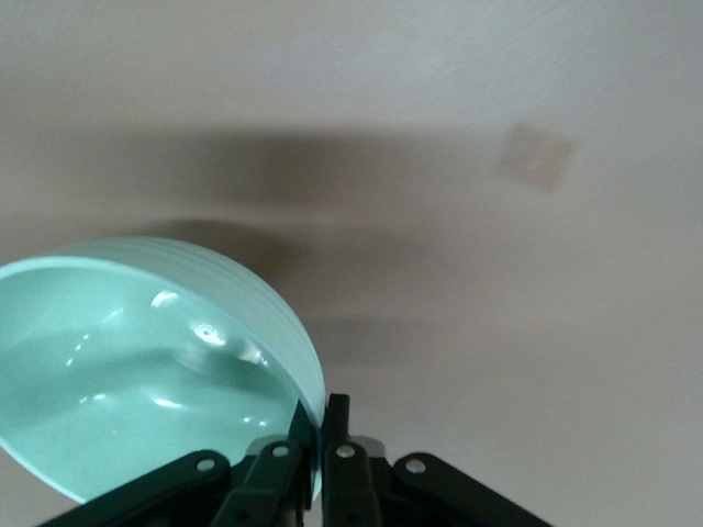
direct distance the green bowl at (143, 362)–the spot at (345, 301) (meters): 0.097
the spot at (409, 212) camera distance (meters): 0.197
